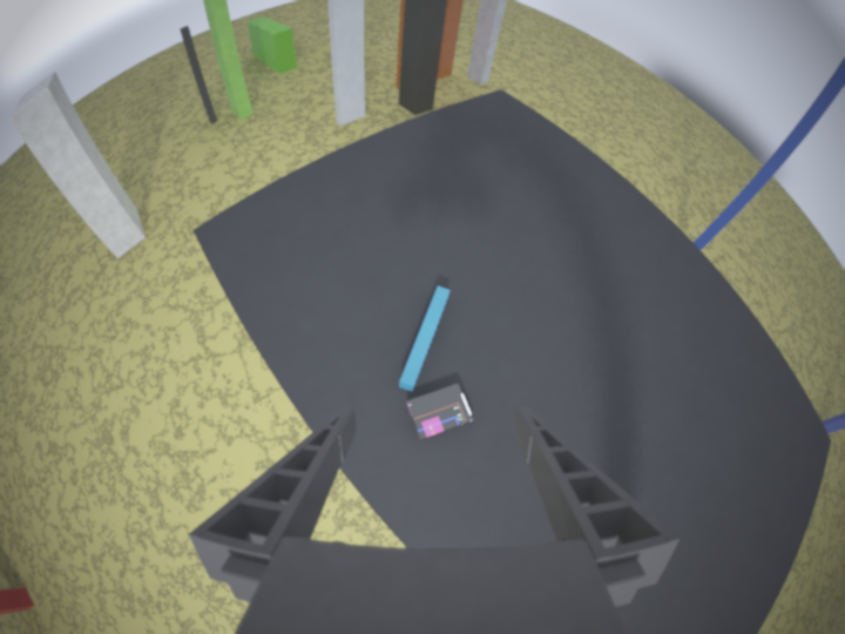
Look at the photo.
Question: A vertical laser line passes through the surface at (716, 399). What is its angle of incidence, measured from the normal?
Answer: 0°

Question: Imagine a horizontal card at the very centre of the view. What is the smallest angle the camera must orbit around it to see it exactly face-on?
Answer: 26°

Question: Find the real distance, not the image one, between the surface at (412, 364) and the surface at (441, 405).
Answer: 2.0in

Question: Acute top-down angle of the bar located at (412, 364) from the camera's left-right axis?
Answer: 70°

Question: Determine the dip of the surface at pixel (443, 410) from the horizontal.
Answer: 0°

